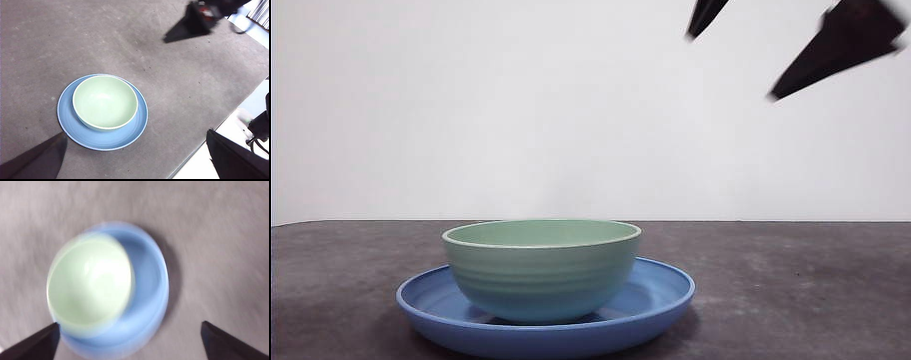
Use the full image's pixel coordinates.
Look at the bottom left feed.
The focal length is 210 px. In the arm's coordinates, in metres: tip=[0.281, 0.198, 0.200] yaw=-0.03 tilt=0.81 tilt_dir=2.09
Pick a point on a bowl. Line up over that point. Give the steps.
Bowl: at (89, 288)
Spot straight below the gripper: (194, 337)
Gap right in the image ~ -0.152 m
Gap up in the image ~ 0.072 m
Image right, in the arm's axes = (cos(yaw), sin(yaw)) = (cos(-0.03), sin(-0.03)) = (1.000, -0.030)
Image up, in the arm's axes = (-sin(yaw), cos(yaw)) = (0.030, 1.000)
Move = gap right * image right + gap up * image up = -0.152 * (1.000, -0.030) + 0.072 * (0.030, 1.000) = (-0.150, 0.077) m
New position = tip + move = (0.281, 0.198) + (-0.150, 0.077) = (0.131, 0.275) m
Distance to move = sqrt((-0.150)**2 + 0.077**2) = 0.169 m
Lined up before the move (within 0.02 m)? 0.169 >= 0.02, so no
